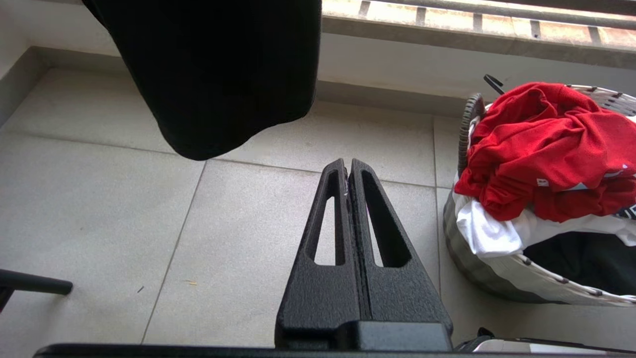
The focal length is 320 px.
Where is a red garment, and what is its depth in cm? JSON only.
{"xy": [555, 143], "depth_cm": 38.6}
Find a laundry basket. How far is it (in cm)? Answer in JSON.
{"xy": [509, 276], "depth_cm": 50.3}
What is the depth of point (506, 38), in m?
0.699
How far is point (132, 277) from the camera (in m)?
0.732
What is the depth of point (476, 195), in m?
0.450
